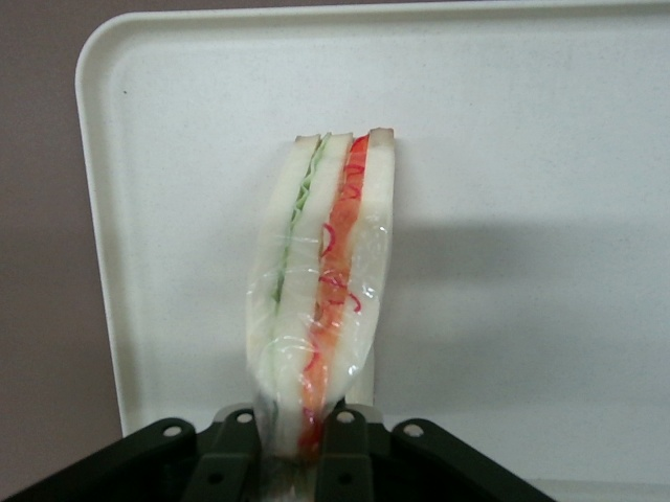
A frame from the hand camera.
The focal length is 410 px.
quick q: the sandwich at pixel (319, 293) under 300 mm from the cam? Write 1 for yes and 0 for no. 1
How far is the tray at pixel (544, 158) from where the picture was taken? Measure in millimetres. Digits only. 194
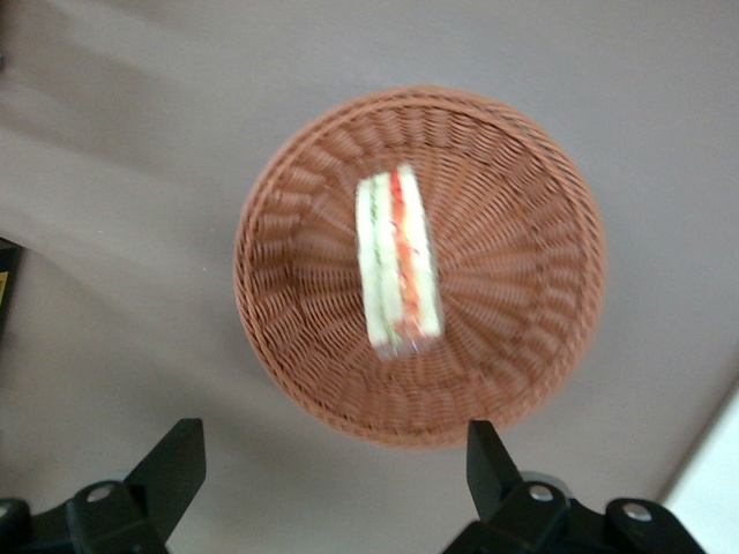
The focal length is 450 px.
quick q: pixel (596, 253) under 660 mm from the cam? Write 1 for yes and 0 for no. 1
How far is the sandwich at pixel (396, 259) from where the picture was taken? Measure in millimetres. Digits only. 308
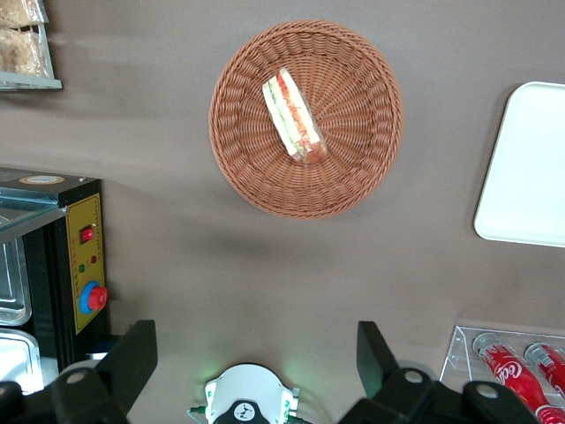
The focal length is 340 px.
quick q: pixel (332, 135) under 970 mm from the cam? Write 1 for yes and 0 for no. 1
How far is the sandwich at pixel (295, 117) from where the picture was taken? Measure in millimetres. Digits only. 467
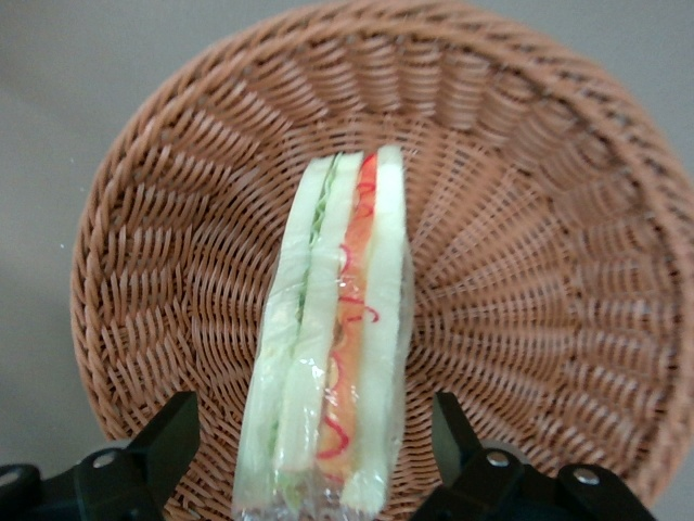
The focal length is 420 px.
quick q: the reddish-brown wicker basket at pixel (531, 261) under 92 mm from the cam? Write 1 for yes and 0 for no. 0
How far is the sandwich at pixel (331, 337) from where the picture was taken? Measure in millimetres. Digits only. 141
